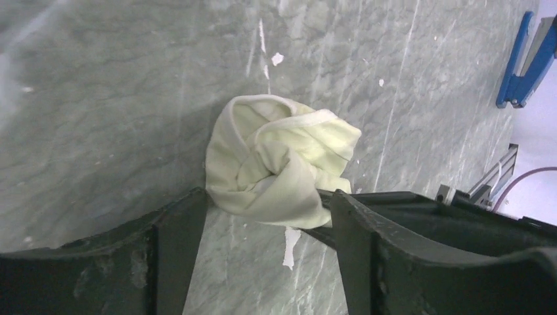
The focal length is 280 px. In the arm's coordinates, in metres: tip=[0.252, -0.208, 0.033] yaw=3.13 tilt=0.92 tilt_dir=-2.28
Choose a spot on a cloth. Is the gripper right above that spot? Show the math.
Cloth: at (281, 147)
Where the gripper would land: (266, 192)
Gap right in the image ≈ 0.009 m
Gap up in the image ≈ 0.023 m
Image right, in the arm's axes = (cos(yaw), sin(yaw)) = (cos(3.13), sin(3.13)) = (-1.000, 0.012)
Image up, in the arm's axes = (-sin(yaw), cos(yaw)) = (-0.012, -1.000)
Move = gap right · image right + gap up · image up = 0.009 · (-1.000, 0.012) + 0.023 · (-0.012, -1.000) = (-0.009, -0.023) m
Goal = tip + move = (0.252, -0.208) + (-0.009, -0.023) = (0.243, -0.231) m
Length of the move = √((-0.009)² + (-0.023)²) = 0.025 m
Lined up (within 0.02 m)? 0.025 ≥ 0.02, so no
